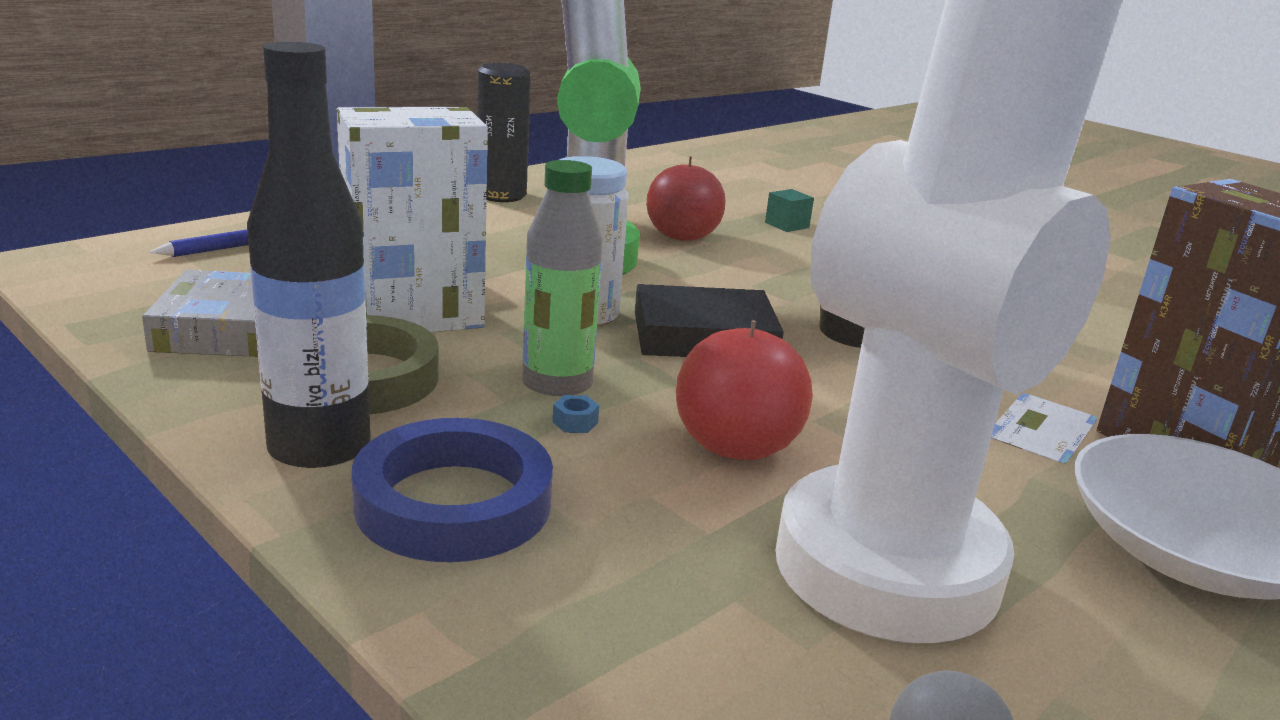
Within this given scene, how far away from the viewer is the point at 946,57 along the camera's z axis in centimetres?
42.9

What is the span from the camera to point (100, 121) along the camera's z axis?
3.641m

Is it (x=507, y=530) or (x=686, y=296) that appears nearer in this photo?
(x=507, y=530)

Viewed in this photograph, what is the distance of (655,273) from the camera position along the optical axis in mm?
923

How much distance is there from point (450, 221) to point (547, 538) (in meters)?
0.285

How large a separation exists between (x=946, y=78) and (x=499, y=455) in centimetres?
31.9

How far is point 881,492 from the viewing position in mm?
493

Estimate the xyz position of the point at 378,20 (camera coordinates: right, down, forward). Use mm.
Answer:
(-1059, -1374, 4167)

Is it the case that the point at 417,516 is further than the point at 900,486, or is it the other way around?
the point at 417,516

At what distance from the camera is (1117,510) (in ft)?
2.003

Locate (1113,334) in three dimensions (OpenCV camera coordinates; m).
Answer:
(0.405, -0.022, 0.880)

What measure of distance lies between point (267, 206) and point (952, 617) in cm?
40.0

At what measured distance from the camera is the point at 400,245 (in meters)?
0.733

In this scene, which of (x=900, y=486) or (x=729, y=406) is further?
(x=729, y=406)

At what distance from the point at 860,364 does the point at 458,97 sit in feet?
14.123

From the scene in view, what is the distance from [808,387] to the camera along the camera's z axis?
618mm

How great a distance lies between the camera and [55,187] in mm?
3330
